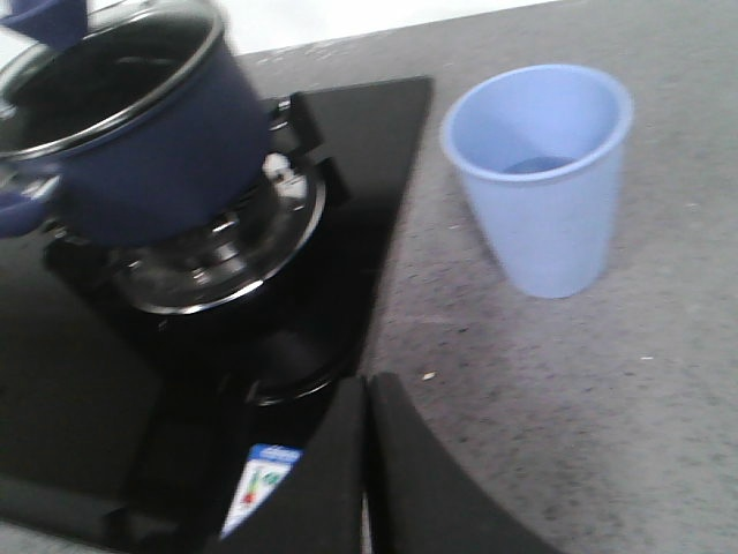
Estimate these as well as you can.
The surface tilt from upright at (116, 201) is 6 deg.
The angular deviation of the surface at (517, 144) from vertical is 15 deg.
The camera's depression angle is 48 deg.
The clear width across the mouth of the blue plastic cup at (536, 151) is 0.081 metres.
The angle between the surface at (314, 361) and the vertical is 84 deg.
